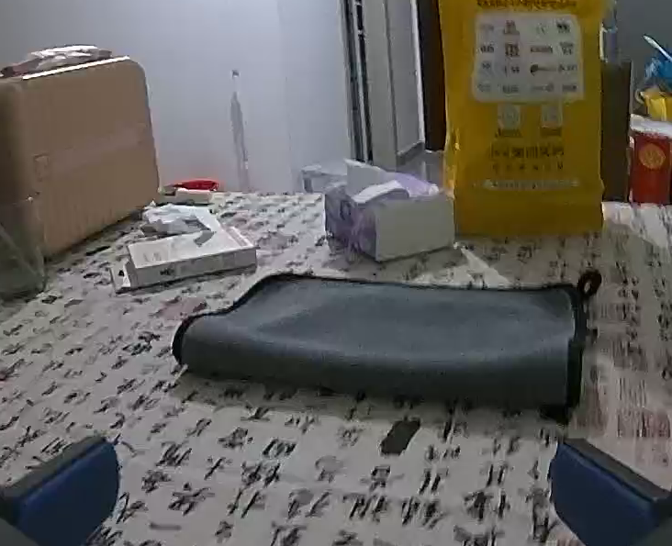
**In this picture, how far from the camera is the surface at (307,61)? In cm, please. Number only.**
338.0

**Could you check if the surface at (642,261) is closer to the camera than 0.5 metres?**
nope

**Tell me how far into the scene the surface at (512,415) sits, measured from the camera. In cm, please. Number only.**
42.3

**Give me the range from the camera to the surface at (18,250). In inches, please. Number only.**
28.1

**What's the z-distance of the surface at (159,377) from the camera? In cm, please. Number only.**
51.0

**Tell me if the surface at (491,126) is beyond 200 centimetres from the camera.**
nope

